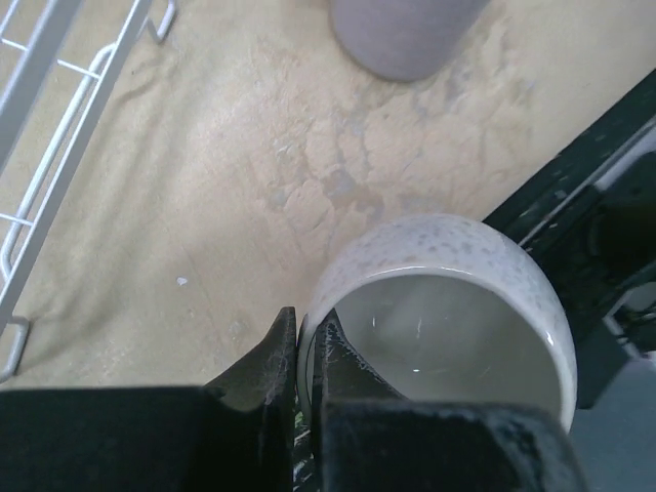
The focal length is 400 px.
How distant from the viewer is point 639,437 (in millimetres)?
310

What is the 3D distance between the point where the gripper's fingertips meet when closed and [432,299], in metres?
0.050

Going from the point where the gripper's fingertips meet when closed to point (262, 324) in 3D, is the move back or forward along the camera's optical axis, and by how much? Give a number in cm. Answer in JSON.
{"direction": "forward", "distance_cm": 11.0}

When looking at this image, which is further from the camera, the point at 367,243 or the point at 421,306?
the point at 421,306

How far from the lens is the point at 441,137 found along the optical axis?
30.8 centimetres

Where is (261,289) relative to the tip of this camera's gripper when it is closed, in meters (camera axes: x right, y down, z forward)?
(-0.038, 0.001, 0.112)

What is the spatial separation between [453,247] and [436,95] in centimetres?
23.6

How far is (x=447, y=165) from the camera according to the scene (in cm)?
30.7

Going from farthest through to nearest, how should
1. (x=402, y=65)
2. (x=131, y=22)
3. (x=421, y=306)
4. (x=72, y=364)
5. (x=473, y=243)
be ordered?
(x=402, y=65) → (x=72, y=364) → (x=131, y=22) → (x=421, y=306) → (x=473, y=243)

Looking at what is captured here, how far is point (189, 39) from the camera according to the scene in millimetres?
268

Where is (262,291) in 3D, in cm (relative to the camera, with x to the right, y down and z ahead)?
(-4.6, 2.7, 26.0)

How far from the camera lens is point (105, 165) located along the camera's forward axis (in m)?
0.246

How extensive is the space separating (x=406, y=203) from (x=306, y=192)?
74mm

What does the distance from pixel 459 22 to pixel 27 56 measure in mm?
227

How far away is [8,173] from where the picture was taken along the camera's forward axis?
23.2cm

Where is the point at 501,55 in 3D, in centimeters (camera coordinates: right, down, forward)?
(14.2, -16.3, 33.3)

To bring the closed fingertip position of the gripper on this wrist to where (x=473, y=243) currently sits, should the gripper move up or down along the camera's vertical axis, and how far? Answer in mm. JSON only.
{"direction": "up", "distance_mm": 27}

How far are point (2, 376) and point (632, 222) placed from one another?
1.347ft

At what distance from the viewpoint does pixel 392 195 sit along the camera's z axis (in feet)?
0.957

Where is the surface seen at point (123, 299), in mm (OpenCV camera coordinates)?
(-127, 30, 239)

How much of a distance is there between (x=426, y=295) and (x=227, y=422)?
0.129 metres

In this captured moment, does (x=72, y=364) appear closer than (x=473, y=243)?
No

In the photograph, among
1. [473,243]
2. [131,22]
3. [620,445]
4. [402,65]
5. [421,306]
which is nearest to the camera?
[473,243]

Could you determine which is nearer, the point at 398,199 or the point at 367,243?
the point at 367,243

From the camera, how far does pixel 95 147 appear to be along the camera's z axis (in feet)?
0.806

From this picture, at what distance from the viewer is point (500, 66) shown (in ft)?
1.086

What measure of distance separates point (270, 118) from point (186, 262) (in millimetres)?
114
